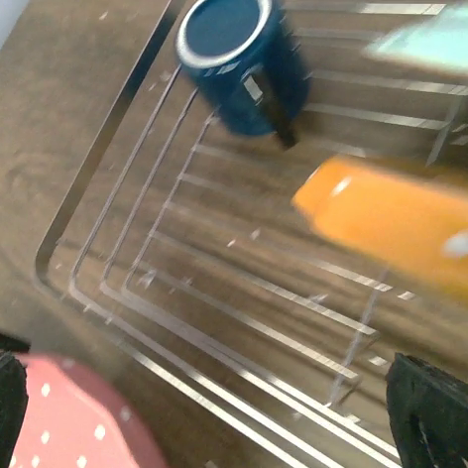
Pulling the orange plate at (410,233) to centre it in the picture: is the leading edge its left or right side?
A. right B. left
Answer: B
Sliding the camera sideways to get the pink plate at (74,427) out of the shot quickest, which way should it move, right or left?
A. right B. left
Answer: A
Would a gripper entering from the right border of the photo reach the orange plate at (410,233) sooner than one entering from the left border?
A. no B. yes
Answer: B
